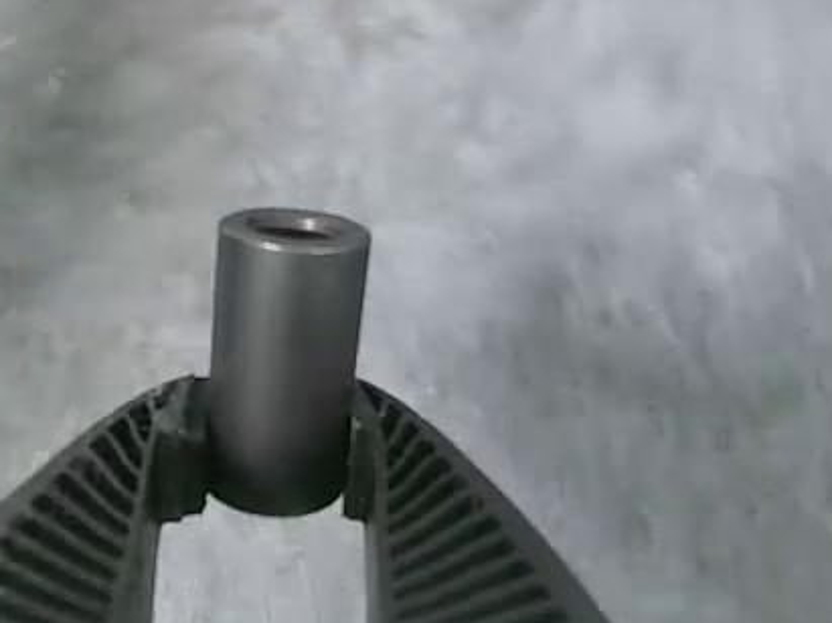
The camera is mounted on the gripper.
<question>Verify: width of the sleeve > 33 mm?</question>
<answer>No.</answer>
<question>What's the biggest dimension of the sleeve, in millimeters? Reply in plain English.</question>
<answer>The actual length of the sleeve is close to 42 mm.</answer>
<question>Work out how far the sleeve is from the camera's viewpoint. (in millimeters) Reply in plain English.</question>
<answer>The estimated depth of the sleeve from the camera is 116 mm.</answer>
